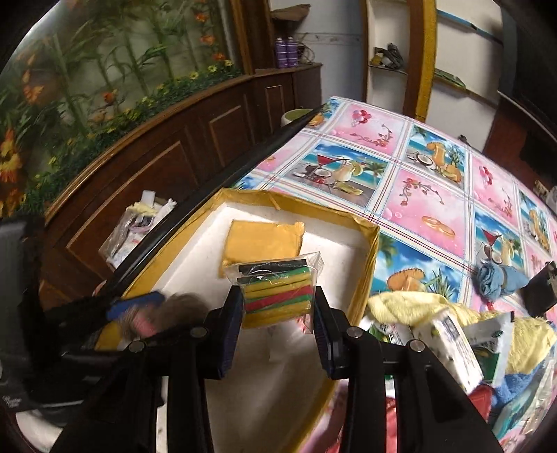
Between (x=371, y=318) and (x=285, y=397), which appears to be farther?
(x=371, y=318)

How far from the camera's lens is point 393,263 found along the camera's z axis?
0.197 meters

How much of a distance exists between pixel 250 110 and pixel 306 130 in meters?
0.918

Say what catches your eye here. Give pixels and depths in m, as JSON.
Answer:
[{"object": "cloth pack", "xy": [277, 291], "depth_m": 0.115}]

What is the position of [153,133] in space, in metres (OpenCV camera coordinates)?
(-0.499, -0.417, 0.699)

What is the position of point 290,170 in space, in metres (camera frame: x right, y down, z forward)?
(0.021, -0.096, 0.304)

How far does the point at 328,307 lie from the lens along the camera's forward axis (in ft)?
0.305

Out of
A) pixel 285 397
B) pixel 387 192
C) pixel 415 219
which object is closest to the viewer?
pixel 285 397

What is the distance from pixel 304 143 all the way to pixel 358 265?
247mm

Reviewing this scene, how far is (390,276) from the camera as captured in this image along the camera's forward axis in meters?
0.190

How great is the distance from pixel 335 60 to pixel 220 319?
1661mm

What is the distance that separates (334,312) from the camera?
0.091m

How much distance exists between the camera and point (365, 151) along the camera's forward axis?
12.54 inches

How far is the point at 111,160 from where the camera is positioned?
0.593m

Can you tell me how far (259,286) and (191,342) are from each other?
0.176ft

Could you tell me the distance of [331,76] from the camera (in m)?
1.196

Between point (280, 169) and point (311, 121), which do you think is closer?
point (280, 169)

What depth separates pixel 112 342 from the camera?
14.5cm
